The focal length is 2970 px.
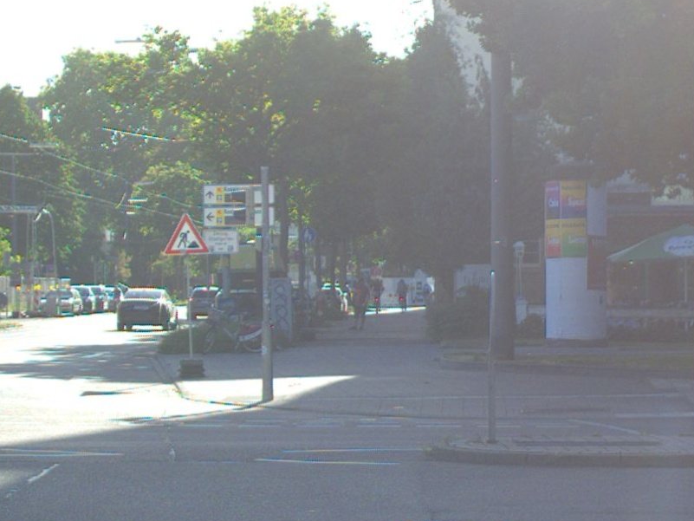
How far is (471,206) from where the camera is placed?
237 feet

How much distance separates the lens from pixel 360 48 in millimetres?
75785

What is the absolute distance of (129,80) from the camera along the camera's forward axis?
79.1m

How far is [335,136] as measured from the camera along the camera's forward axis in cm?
7694

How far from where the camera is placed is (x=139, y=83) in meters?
79.2

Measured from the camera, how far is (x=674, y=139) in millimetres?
46390

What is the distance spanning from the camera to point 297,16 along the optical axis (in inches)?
3130

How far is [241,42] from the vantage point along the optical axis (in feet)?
257
